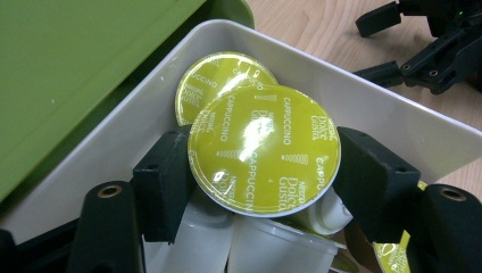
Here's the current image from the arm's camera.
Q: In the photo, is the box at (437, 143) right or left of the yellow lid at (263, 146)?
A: right
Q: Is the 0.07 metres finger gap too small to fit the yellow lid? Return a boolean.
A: false
